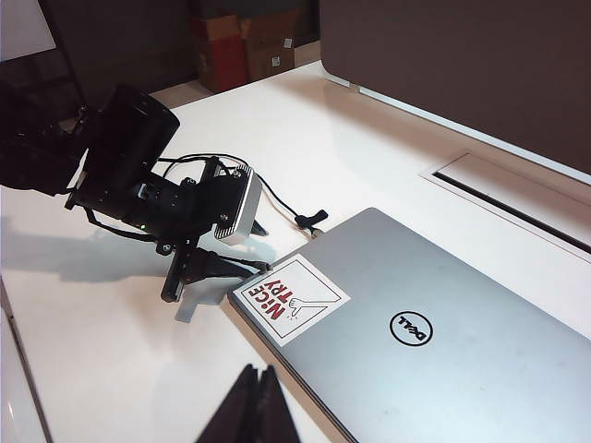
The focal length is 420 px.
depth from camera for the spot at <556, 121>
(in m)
0.589 m
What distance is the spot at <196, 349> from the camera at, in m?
0.421 m
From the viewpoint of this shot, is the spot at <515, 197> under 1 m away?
Yes
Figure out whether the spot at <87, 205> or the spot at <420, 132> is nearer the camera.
The spot at <87, 205>
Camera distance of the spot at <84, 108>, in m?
0.368 m
